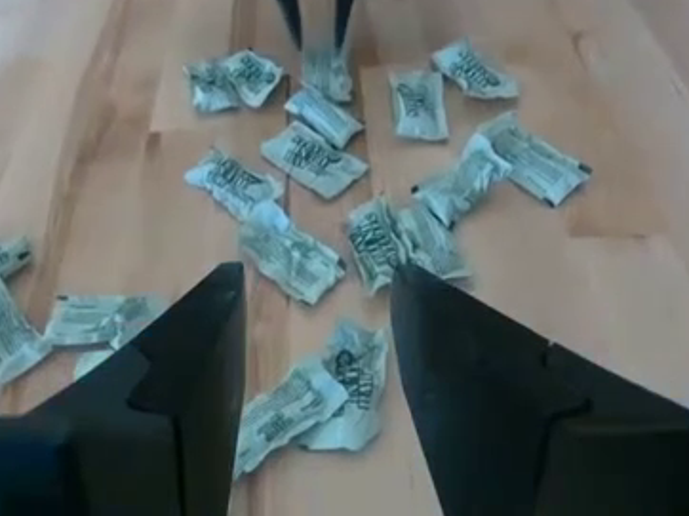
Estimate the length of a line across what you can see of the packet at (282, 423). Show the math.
Real size ≈ 2.1 cm
Endpoints: (261, 395), (294, 439)
Size in pixels = sqrt((294 - 261)^2 + (439 - 395)^2) = 55 px
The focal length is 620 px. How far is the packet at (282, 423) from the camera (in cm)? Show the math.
Distance from the camera = focal length * real size / size in pixels = 620 * 2.1 / 55 = 23.7 cm
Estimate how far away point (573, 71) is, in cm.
36.0
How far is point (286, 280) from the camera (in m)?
0.289
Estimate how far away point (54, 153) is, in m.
0.379
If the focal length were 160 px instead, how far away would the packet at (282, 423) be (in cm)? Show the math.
Distance from the camera = focal length * real size / size in pixels = 160 * 2.1 / 55 = 6.1 cm
